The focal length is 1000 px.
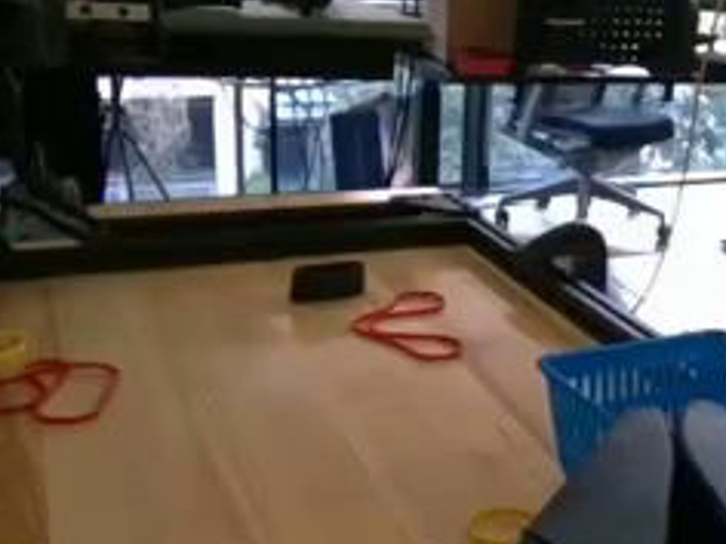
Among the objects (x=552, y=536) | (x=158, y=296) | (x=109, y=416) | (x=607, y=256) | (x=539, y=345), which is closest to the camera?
(x=552, y=536)

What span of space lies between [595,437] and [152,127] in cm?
277.4

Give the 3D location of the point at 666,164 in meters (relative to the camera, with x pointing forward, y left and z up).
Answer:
(3.736, -1.175, 0.420)

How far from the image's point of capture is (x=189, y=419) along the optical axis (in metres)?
0.535

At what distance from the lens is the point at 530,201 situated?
345.3 cm

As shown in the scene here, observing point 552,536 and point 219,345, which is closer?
point 552,536

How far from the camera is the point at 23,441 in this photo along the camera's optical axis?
518 millimetres

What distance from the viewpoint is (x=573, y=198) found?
11.796 feet

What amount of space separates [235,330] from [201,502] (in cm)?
20.1

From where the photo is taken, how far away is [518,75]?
7.248ft

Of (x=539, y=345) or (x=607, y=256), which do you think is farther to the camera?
(x=607, y=256)

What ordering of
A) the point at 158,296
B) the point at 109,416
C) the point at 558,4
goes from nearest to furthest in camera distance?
the point at 109,416 < the point at 158,296 < the point at 558,4

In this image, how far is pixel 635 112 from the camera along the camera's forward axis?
3420 millimetres

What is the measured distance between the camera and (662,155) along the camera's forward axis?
3.724m

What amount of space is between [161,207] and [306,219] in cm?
14.4

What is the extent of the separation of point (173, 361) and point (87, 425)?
8.1 cm

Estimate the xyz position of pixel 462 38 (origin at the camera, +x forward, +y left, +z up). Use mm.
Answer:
(2181, -224, 509)

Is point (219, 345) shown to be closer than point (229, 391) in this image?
No

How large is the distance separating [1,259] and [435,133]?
2398 mm

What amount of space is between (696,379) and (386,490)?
0.539ft

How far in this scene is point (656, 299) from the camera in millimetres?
3021

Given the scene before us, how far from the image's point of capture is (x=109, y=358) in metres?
0.609

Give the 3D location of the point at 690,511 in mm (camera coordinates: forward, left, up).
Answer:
(80, -27, -20)
